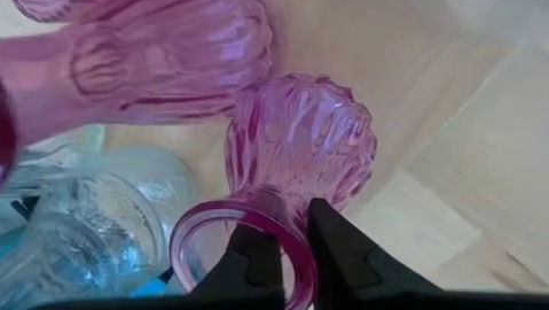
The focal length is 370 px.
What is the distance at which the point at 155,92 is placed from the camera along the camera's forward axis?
12.4 cm

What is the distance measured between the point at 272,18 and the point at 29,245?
149mm

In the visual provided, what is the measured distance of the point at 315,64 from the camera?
0.189 m

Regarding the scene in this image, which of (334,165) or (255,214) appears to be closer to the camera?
(255,214)

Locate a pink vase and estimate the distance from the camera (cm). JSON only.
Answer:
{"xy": [297, 152], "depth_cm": 13.5}

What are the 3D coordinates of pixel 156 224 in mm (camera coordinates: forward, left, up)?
(179, 58, -34)

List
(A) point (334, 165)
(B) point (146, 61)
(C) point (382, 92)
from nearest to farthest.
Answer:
(B) point (146, 61)
(A) point (334, 165)
(C) point (382, 92)

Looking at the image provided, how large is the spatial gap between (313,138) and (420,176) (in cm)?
13.1

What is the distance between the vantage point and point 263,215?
0.090 metres

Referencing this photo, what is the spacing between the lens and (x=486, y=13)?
16.2 centimetres

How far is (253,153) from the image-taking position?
5.20 inches

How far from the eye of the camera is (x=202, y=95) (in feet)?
0.463

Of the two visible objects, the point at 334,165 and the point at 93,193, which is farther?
the point at 93,193

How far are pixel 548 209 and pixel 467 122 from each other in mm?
73

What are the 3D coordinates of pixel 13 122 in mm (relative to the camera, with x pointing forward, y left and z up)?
(69, 50, 6)

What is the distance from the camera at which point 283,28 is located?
18.5 centimetres

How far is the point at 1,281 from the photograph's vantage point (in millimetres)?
129

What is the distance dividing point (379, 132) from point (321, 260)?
126 millimetres
